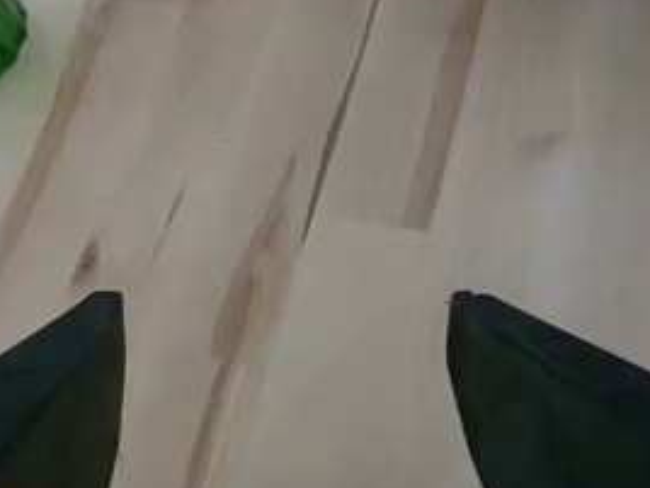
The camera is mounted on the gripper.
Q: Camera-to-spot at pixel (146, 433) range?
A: 28.0 cm
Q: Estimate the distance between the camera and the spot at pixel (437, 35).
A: 32.4 cm
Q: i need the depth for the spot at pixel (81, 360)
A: 8.1 cm
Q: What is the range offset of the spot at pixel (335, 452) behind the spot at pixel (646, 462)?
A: 19.9 cm
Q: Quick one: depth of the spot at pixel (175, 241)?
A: 30.7 cm
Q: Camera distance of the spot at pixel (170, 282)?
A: 30.0 cm
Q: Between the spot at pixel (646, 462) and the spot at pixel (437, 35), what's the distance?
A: 27.4 cm
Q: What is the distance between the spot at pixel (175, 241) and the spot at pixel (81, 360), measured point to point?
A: 22.9 cm
